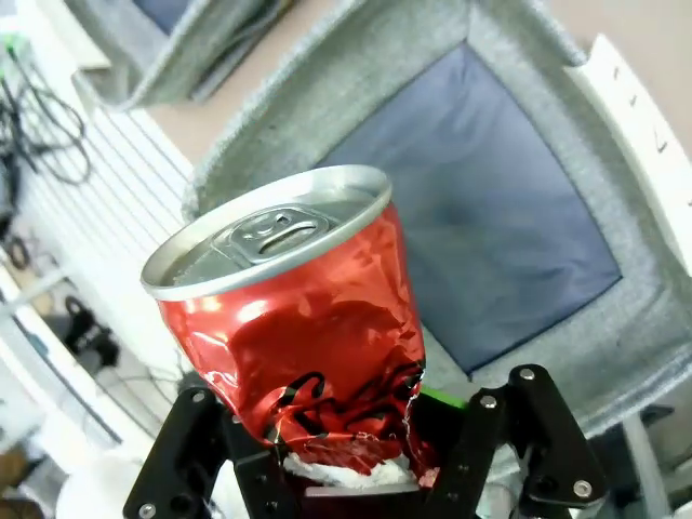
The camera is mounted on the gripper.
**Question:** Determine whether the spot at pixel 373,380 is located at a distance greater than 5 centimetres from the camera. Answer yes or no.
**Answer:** yes

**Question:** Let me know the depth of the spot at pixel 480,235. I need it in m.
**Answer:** approximately 0.276 metres

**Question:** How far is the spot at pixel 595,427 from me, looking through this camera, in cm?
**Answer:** approximately 20.7 centimetres

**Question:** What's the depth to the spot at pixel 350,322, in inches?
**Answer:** approximately 3.7 inches

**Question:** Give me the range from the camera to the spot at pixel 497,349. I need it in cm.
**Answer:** approximately 30.9 centimetres

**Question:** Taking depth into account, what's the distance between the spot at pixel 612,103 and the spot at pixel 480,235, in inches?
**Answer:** approximately 5.9 inches

